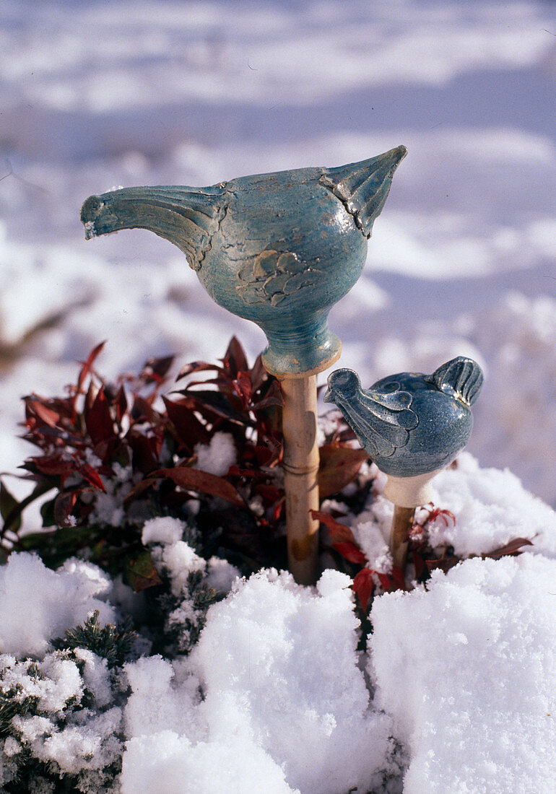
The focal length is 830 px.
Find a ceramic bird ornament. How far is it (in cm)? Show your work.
Location: (271, 283)
Endpoints: (246, 177), (313, 581)
Apparent size = √((313 − 246)² + (581 − 177)²) = 410 px
Actual size ≈ 27.0 cm
Depth = focal length × actual size / apparent size = 830 × 27.0 / 410 = 54.7 cm
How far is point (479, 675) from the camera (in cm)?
56.1
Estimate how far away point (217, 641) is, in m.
0.587
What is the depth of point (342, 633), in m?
0.598
